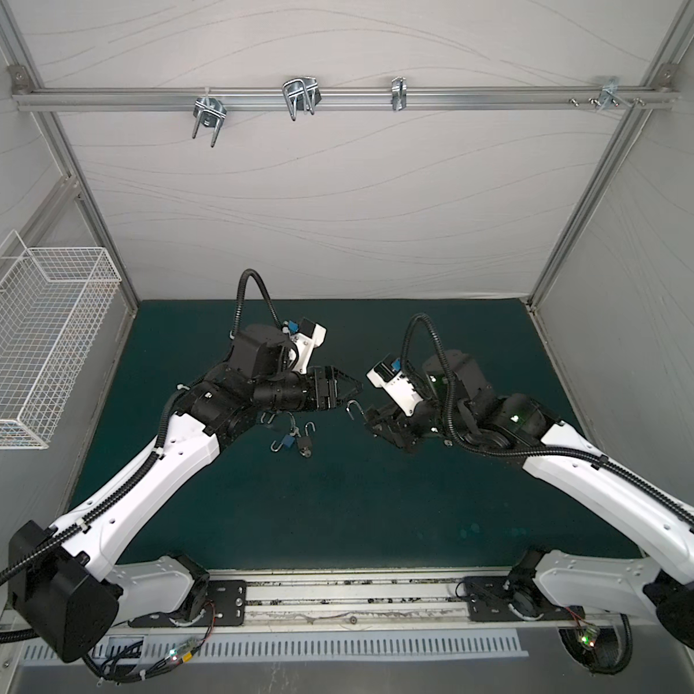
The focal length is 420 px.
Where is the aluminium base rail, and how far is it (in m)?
(388, 601), 0.770 m
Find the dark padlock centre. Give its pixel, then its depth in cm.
(305, 449), 94.2 cm
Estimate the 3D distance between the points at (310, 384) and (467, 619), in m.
0.524
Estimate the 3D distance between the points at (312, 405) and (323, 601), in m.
0.402
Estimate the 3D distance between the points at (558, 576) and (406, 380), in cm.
35.3
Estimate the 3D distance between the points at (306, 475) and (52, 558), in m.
0.541
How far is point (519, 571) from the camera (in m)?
0.676
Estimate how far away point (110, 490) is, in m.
0.442
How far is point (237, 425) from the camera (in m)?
0.528
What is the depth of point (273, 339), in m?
0.560
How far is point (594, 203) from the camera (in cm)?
100.9
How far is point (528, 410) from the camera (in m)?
0.529
